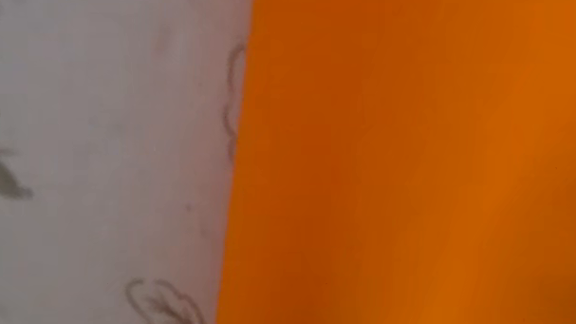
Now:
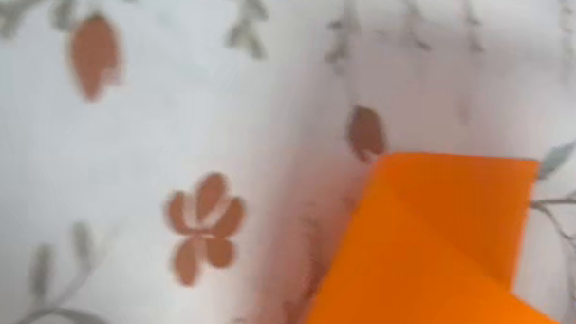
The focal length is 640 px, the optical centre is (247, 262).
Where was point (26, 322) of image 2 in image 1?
out of view
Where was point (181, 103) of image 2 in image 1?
out of view
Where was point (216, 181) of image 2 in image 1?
out of view
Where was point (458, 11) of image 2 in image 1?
out of view
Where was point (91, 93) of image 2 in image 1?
out of view
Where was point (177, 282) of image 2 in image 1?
out of view
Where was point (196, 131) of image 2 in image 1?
out of view
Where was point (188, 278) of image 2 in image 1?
out of view
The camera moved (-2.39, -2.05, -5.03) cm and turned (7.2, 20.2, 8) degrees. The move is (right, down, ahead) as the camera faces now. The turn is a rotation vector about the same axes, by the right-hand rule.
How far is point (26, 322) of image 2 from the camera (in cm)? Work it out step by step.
Same point in image 1: out of view, so can't triangulate
Estimated depth ≈ 9.1 cm
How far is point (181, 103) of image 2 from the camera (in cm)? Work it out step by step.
Same point in image 1: out of view, so can't triangulate
Estimated depth ≈ 9.7 cm
